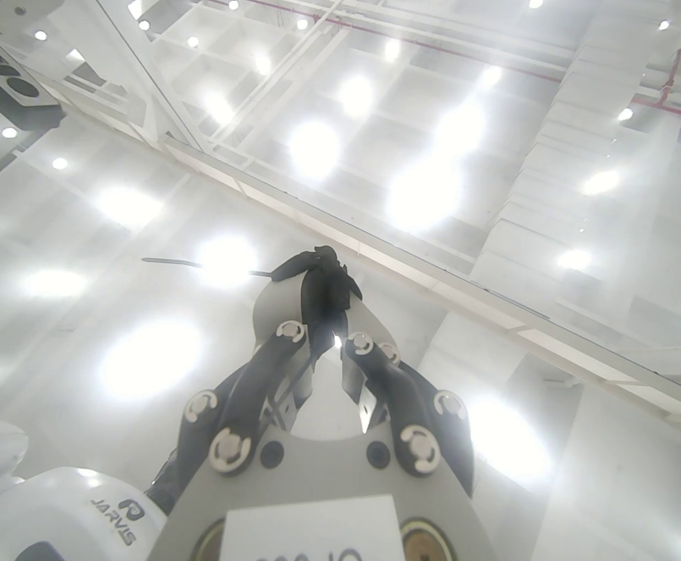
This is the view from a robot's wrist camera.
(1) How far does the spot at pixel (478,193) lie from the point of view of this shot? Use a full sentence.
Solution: Seen from the camera, the spot at pixel (478,193) lies at a depth of 3.55 metres.
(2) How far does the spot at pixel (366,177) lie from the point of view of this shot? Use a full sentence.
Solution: Seen from the camera, the spot at pixel (366,177) lies at a depth of 3.73 metres.
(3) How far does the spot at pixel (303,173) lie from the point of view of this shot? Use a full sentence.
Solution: Seen from the camera, the spot at pixel (303,173) lies at a depth of 3.43 metres.
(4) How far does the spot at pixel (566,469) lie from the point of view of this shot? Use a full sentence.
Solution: Seen from the camera, the spot at pixel (566,469) lies at a depth of 2.67 metres.
